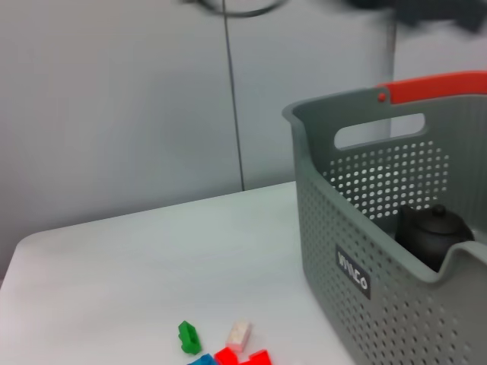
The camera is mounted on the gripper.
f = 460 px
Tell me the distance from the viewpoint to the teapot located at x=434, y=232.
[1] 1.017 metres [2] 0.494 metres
[2] 0.494 metres
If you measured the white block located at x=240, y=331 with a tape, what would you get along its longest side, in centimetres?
3.2 centimetres.
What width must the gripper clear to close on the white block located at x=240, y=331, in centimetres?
1.8 centimetres.
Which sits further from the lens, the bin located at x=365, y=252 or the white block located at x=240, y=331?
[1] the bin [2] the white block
[2] the white block
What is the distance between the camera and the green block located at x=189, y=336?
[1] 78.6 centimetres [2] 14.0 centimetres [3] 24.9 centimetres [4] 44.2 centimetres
[4] 44.2 centimetres
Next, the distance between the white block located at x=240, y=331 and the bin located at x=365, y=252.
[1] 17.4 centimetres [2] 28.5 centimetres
[1] 17.4 centimetres
